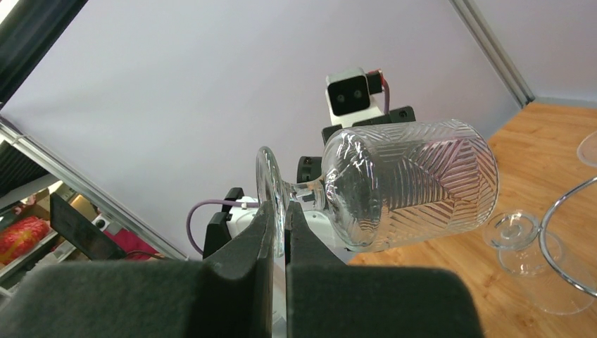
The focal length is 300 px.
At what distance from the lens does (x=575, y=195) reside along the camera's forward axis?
54.4 cm

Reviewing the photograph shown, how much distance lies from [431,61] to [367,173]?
793 mm

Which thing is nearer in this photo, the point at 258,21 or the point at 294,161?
the point at 258,21

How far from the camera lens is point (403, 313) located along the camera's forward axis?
0.030 metres

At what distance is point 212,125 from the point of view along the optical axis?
797 millimetres

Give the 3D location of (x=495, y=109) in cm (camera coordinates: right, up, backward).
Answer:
(56.7, 16.4, -85.3)

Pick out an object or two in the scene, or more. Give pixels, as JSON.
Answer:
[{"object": "wine glass", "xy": [412, 183]}]

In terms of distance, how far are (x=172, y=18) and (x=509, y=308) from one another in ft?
2.952

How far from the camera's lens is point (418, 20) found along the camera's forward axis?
0.766 meters

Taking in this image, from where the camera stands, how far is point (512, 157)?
71.2 centimetres

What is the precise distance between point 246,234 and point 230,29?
74.0cm

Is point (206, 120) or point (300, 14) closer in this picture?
point (300, 14)

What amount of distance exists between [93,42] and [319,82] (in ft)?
1.820

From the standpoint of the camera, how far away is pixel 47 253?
379.0cm

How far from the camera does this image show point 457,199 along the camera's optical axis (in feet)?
0.436

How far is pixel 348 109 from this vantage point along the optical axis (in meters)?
0.328

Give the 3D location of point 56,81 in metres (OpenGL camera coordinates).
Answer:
(-0.586, 0.210, -0.735)

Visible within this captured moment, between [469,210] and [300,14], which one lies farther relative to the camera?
[300,14]
